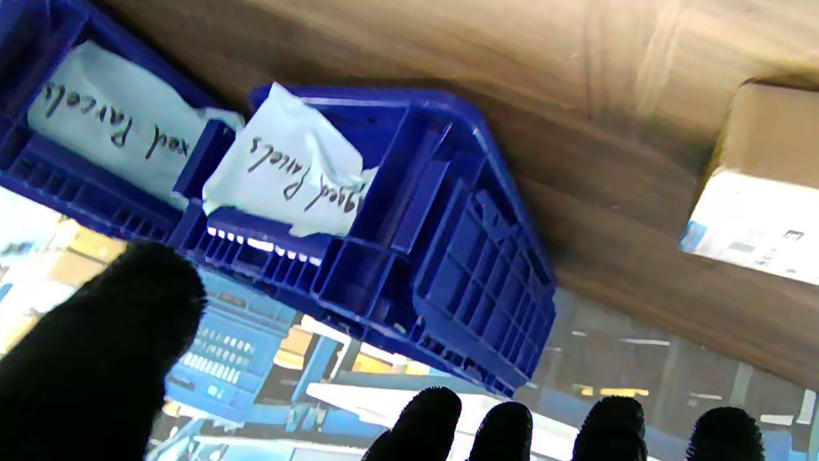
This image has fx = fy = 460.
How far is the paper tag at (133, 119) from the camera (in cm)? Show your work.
Physical size: about 8.3 cm
Edges: (107, 170), (157, 77)
Size in the image = sqrt((157 - 107)^2 + (170 - 77)^2) = 106 px
Distance from the camera = focal length * physical size / size in the image = 460 * 8.3 / 106 = 36.0 cm
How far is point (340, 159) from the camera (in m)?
0.29
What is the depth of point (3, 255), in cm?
55.6
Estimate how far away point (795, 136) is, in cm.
17.9
